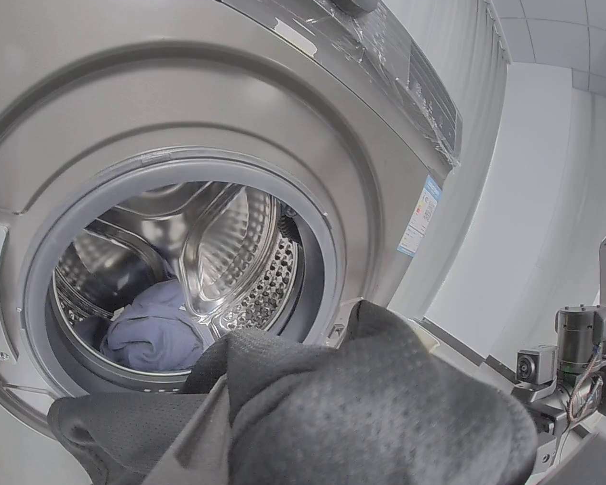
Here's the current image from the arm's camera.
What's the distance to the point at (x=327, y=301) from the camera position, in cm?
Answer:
Close to 29.3 centimeters.
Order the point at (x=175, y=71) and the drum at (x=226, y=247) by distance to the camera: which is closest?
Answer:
I'd say the point at (x=175, y=71).
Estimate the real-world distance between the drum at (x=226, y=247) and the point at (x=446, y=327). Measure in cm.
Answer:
Close to 222.8 centimeters.
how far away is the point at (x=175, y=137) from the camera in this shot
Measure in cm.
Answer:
Estimated at 14.3 centimeters.
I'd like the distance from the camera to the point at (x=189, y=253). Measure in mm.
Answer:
Depth: 454 millimeters.
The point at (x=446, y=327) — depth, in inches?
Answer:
80.7 inches from the camera.
